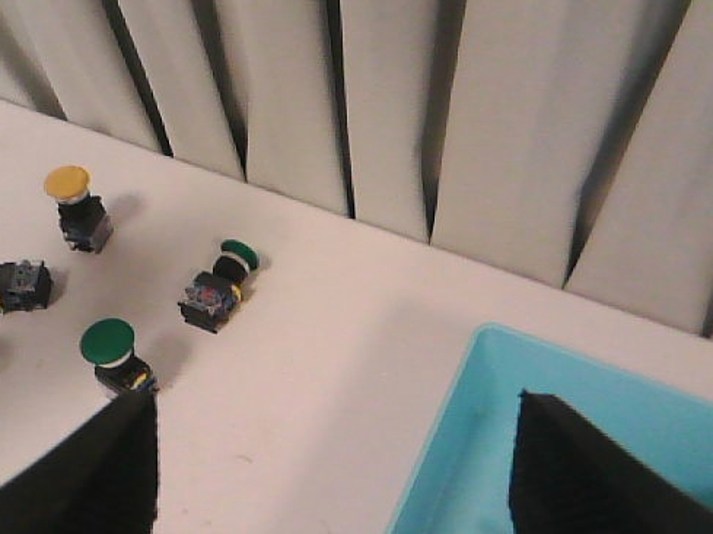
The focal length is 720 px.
1. What's nearer the camera in this picture, pixel 509,263 or pixel 359,496?
pixel 359,496
2. Which is nearer to the camera, would you say: pixel 124,0 or pixel 496,34?
pixel 496,34
3. Work out which of pixel 683,167 and pixel 18,216 is closer to the camera.
pixel 683,167
4. Camera-to-pixel 553,178 range, in millimeters?
528
5. Between pixel 359,496 and pixel 683,167, how far is it, in millimeters?
312
6. Between pixel 509,263 and pixel 18,216, how far is it, in millimeters?
474
